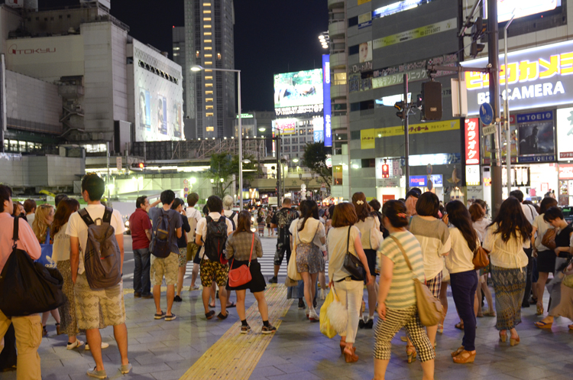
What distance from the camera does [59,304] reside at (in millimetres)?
4637

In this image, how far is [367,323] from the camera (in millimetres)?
7219

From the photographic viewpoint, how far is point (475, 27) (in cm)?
1093

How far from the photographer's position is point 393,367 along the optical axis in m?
5.38

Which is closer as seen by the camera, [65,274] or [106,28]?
[65,274]

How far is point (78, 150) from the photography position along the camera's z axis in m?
72.5

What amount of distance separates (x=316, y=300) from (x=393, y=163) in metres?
36.4

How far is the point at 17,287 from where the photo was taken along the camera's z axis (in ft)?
14.3

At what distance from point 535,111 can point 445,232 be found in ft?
98.6

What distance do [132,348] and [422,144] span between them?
122ft

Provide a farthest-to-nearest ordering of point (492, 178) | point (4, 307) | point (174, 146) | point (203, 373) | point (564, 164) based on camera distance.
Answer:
point (174, 146) > point (564, 164) > point (492, 178) > point (203, 373) > point (4, 307)

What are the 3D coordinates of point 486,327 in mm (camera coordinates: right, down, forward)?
(2951, 2032, 7027)

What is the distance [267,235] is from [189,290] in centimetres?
1845

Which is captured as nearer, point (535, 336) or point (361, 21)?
point (535, 336)

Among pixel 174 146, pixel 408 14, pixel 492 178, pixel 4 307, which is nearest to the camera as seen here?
pixel 4 307

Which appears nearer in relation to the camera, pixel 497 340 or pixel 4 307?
pixel 4 307

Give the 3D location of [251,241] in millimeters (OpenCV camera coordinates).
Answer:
(-496, 731, 6793)

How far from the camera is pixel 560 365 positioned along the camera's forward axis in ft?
17.4

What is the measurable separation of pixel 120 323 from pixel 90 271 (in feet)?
2.35

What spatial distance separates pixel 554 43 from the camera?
2992 centimetres

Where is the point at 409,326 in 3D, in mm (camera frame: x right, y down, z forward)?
(1132, 1262, 4391)

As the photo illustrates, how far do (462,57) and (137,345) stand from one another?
3694 cm

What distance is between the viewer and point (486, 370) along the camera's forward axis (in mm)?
5195
